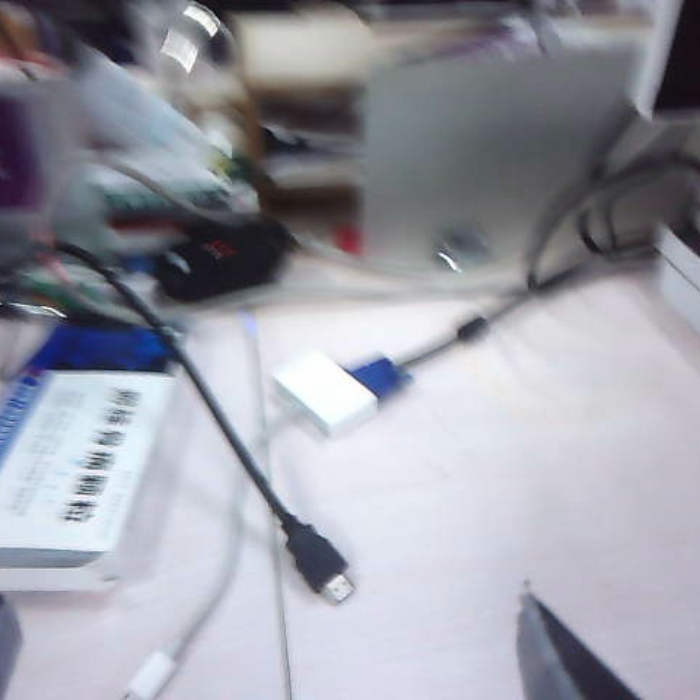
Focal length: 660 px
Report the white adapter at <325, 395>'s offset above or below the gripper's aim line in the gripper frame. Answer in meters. 0.150 m down
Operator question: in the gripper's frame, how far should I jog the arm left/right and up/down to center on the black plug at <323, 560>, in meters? 0.006 m right, then 0.169 m down
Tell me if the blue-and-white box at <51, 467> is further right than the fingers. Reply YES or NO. NO
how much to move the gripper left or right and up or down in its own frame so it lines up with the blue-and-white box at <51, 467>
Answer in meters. 0.145 m left, then 0.155 m down
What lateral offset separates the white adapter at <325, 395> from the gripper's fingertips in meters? 0.006 m right
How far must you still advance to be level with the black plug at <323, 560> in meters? 0.171 m
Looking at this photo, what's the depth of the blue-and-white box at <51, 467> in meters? 0.368 m
